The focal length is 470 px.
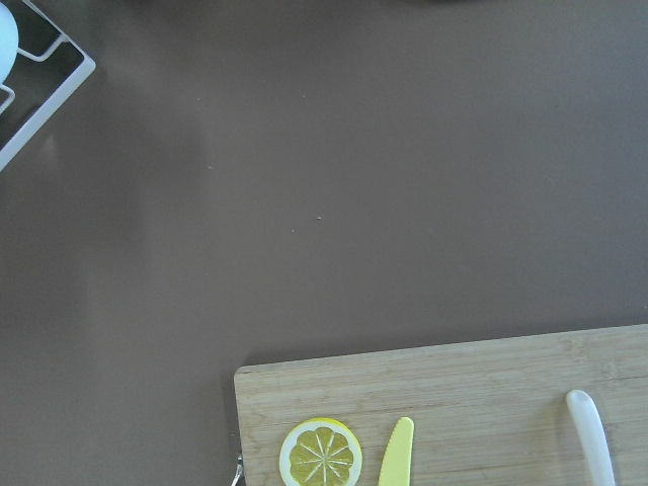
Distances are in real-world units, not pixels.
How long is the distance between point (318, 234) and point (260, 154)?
0.245 feet

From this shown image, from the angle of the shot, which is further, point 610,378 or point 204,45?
point 204,45

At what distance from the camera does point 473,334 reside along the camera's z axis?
35.1 centimetres

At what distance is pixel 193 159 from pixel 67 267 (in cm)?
12.6

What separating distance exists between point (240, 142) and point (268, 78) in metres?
0.05

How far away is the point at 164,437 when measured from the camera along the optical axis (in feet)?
1.16

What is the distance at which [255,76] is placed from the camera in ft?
1.17

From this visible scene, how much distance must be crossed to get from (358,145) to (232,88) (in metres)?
0.10

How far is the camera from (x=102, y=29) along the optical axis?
35.9cm

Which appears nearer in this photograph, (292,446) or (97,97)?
(292,446)

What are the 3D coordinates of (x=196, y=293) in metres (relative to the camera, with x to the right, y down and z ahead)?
(-0.096, 0.036, 0.355)

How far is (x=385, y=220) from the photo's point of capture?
13.93 inches

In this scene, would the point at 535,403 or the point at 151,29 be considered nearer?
the point at 535,403

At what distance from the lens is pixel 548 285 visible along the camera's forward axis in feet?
1.15

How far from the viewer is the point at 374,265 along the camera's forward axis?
1.159 ft

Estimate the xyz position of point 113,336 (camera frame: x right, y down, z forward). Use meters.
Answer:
(-0.159, 0.069, 0.355)

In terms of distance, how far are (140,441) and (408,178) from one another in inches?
11.11

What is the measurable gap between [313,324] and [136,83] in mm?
227

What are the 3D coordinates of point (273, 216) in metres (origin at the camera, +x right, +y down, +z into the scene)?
(-0.038, -0.022, 0.355)

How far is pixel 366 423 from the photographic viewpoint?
33.3 centimetres

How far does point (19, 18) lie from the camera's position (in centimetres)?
34.9
